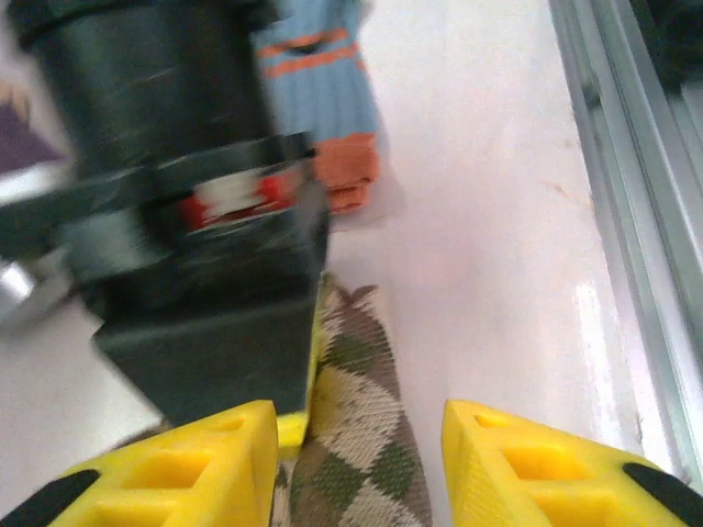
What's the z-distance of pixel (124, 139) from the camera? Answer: 9.1cm.
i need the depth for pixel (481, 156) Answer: 21.2cm.
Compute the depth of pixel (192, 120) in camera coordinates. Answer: 9.2cm.
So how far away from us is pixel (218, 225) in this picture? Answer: 8.3cm.
